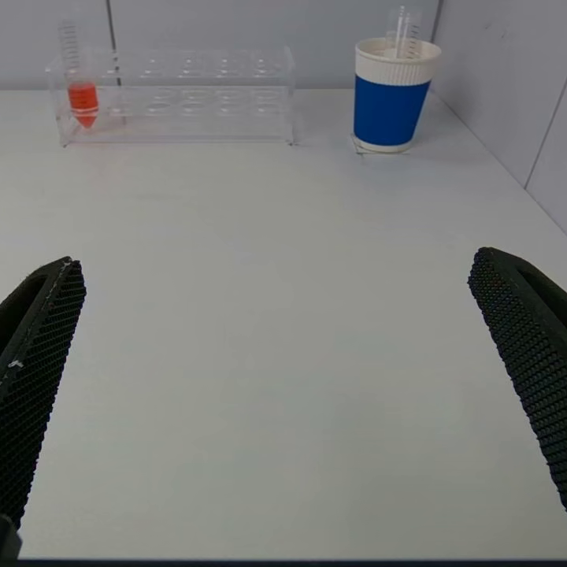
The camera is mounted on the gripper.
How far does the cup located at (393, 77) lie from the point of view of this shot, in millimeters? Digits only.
449
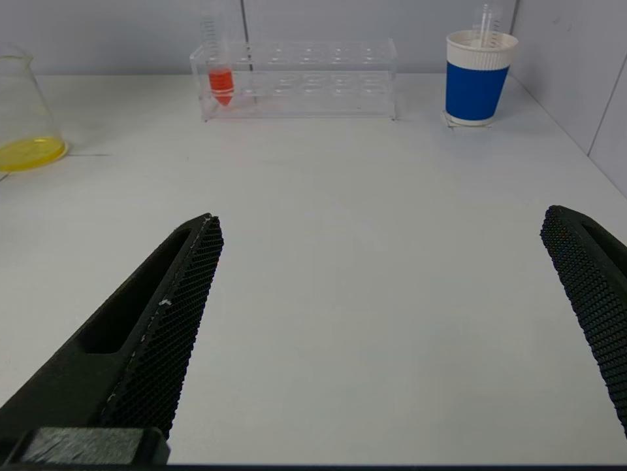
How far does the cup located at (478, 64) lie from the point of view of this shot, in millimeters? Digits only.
449
